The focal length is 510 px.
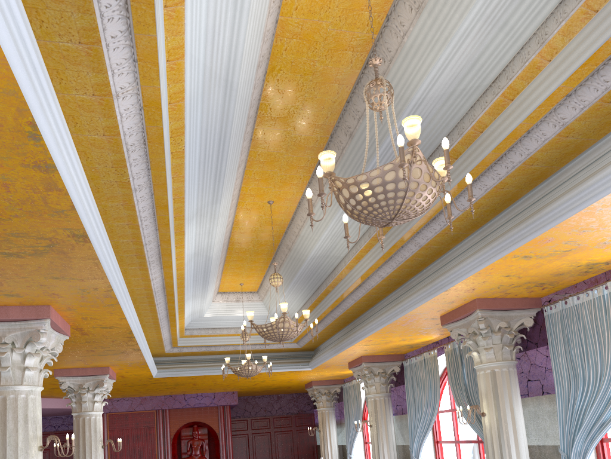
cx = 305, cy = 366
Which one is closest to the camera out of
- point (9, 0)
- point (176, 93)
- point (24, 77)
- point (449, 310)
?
point (9, 0)

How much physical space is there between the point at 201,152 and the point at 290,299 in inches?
232

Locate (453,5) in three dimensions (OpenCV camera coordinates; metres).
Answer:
(1.08, -2.63, 3.73)

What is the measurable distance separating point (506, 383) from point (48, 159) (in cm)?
635

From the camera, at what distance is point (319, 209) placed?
282 inches

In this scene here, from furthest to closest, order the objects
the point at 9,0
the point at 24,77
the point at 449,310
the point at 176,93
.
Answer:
the point at 449,310 > the point at 176,93 > the point at 24,77 > the point at 9,0

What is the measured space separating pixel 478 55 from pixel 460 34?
0.28 meters

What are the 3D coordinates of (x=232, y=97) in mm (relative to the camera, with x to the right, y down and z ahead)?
(-625, -2305, 4370)

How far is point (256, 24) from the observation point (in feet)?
12.5

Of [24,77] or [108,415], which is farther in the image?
[108,415]

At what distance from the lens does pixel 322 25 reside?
430cm

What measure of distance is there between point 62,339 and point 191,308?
14.4 ft

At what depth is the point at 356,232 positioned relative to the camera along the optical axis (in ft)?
23.8

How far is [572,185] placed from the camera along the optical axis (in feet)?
14.5

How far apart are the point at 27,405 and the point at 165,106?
3841 millimetres

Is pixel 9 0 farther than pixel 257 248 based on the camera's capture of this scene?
No

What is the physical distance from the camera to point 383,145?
17.4ft

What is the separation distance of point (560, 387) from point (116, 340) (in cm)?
654

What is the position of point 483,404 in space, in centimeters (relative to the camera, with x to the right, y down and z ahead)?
(262, 56, 753)

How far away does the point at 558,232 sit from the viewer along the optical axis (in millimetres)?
4813

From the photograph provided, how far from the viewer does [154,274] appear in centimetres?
683

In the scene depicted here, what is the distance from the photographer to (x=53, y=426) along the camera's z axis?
18.3 meters

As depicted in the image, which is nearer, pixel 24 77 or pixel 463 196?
pixel 24 77
